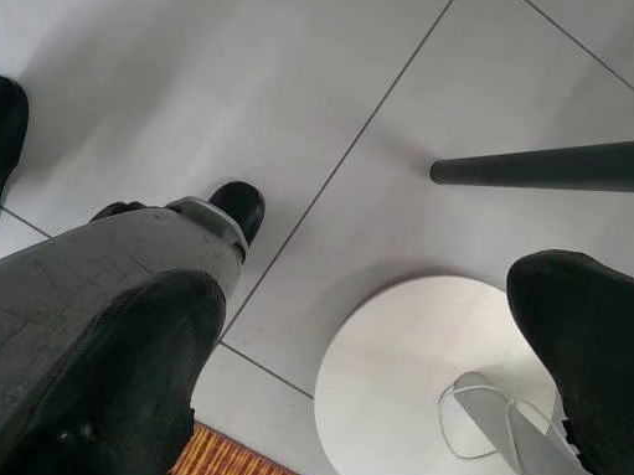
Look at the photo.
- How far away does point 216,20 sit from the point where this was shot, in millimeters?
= 583
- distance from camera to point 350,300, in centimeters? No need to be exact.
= 65
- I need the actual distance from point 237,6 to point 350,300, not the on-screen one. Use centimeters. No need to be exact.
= 38
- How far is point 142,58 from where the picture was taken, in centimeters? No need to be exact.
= 58
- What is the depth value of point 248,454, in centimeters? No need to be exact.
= 67
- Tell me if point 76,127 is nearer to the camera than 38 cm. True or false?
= False
